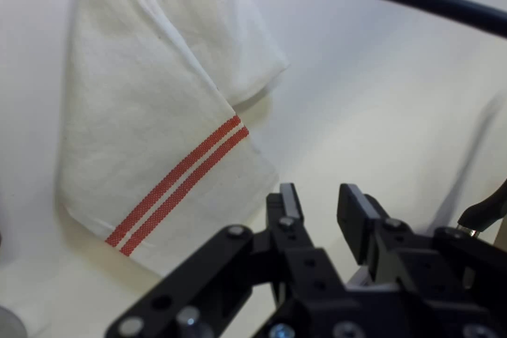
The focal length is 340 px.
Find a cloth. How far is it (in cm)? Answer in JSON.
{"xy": [142, 118], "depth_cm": 26.2}
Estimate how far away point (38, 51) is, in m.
0.228
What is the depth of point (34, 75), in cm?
23.0
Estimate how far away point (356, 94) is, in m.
0.354
